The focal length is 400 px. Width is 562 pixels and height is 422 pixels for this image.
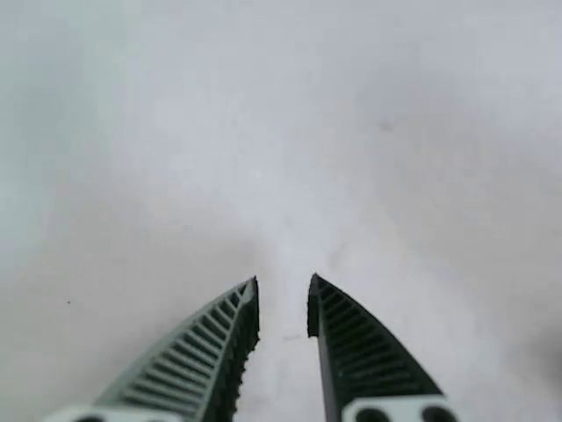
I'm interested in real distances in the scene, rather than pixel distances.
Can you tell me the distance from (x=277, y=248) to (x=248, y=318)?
0.053 m

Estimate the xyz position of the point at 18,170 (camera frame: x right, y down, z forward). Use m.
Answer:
(-0.102, -0.014, 0.162)

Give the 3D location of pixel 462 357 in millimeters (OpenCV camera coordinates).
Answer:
(75, 59, 157)

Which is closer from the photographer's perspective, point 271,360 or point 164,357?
point 164,357

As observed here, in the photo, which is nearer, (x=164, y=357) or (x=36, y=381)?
(x=164, y=357)

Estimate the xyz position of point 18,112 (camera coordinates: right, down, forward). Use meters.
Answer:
(-0.104, -0.039, 0.165)

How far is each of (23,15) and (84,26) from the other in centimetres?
2.7

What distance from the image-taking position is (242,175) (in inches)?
6.48

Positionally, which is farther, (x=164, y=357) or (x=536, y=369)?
(x=536, y=369)

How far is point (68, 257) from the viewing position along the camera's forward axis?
15.8 centimetres

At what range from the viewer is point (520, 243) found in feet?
0.542

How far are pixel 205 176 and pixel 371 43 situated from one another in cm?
9.2

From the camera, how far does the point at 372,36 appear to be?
175 millimetres

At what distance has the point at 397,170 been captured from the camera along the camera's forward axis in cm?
16.7

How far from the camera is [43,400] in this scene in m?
0.150

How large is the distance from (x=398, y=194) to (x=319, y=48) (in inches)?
2.81

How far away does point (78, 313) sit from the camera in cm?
15.5

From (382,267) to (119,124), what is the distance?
0.122m

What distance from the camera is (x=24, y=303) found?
0.508 ft

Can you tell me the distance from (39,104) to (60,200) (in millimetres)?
42

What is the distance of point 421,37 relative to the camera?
0.176m
